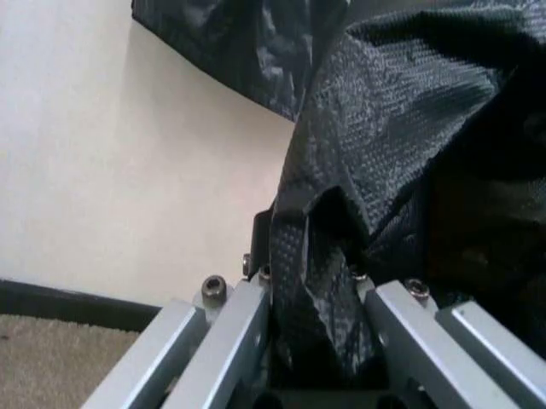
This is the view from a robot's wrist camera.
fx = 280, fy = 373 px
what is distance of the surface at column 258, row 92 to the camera 29.4 centimeters
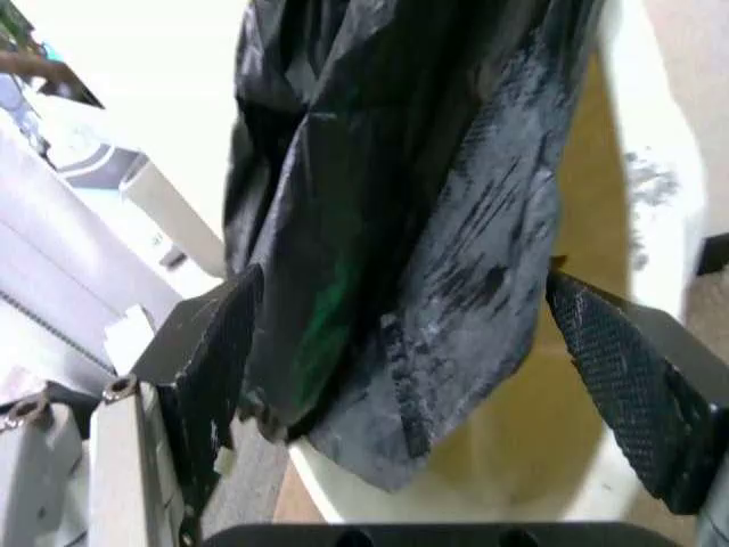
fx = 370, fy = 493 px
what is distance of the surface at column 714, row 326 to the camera 50.1 centimeters
